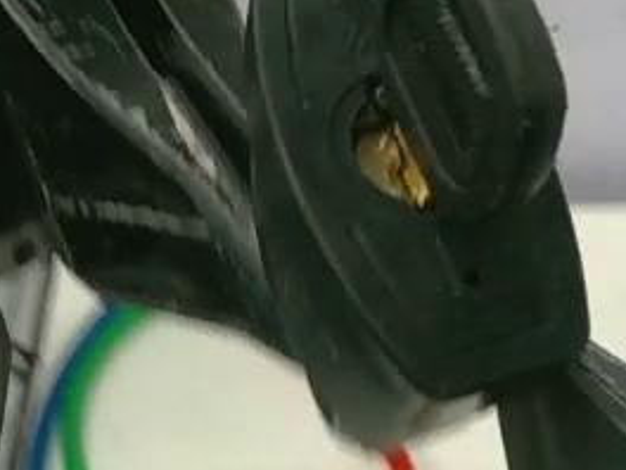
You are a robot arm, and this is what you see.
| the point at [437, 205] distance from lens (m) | 0.11 |
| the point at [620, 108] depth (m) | 0.76 |
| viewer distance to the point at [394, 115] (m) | 0.11 |
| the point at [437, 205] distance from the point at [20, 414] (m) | 0.51 |
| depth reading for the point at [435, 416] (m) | 0.11 |
